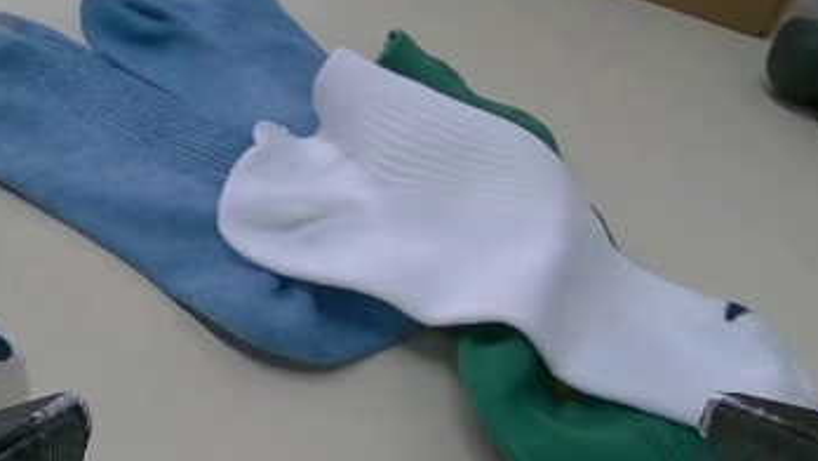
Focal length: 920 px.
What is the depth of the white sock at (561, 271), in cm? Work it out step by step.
Actual size ≈ 18.9 cm
Edge pixels: (257, 137), (809, 382)
Size in the image = sqrt((809 - 257)^2 + (382 - 137)^2) = 604 px
Distance = focal length * actual size / size in the image = 920 * 18.9 / 604 = 28.8 cm
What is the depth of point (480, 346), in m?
0.250
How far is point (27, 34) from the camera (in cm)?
32.8
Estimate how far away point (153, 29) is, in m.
0.342
